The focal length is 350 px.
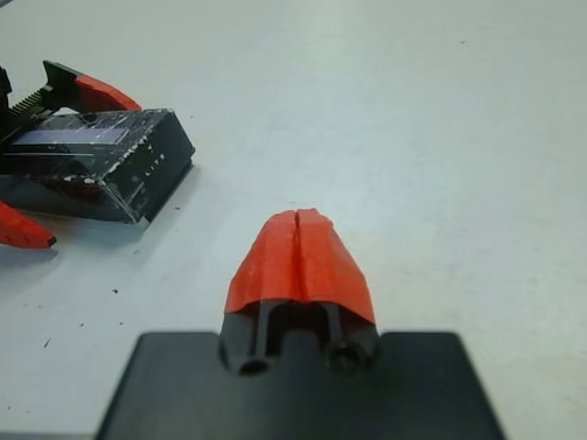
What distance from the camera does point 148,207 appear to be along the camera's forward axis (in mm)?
166

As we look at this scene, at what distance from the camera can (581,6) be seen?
221 millimetres

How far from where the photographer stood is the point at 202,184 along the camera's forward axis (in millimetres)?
180

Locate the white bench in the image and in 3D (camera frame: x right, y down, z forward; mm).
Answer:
[494,89], at (103, -67, 184)

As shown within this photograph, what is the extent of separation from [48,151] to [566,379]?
0.225 meters

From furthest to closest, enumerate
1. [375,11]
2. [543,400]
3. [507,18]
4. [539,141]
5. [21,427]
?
1. [375,11]
2. [507,18]
3. [539,141]
4. [21,427]
5. [543,400]

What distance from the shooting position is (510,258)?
0.116 metres

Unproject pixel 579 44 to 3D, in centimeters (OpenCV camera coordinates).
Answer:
(15.6, -9.5, 19.5)

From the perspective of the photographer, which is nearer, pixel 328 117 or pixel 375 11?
pixel 328 117

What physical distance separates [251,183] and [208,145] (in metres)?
0.049

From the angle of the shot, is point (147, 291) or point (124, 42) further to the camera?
point (124, 42)

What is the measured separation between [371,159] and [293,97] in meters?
0.080

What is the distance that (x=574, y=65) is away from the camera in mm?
183

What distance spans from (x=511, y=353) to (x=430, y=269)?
35mm

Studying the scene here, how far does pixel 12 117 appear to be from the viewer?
19.9 centimetres

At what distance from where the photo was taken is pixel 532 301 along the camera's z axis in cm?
10.4

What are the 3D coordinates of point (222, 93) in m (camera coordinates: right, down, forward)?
(-0.048, -0.084, 0.243)

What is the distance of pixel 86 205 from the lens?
0.542 ft
